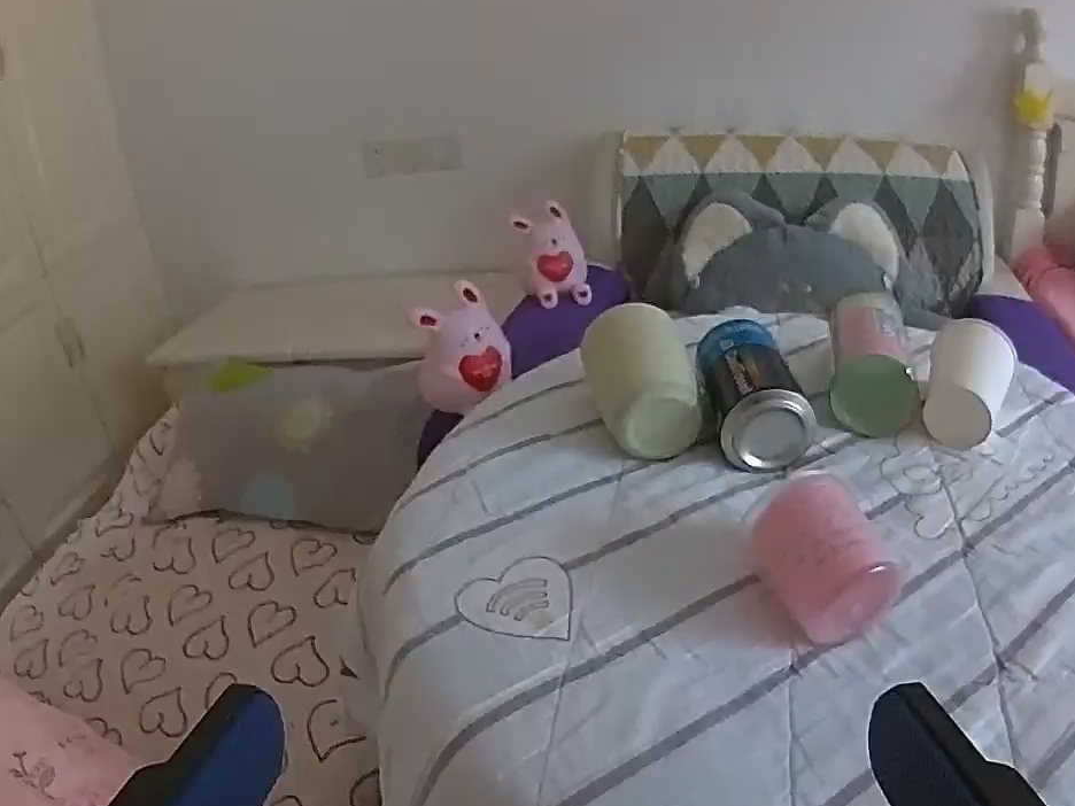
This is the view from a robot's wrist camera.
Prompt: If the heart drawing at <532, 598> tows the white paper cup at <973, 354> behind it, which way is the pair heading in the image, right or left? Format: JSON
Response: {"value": "left"}

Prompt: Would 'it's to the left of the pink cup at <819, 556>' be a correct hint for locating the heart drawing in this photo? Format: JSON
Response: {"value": "yes"}

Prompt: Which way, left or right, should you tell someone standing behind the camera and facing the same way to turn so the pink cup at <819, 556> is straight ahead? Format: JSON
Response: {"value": "right"}

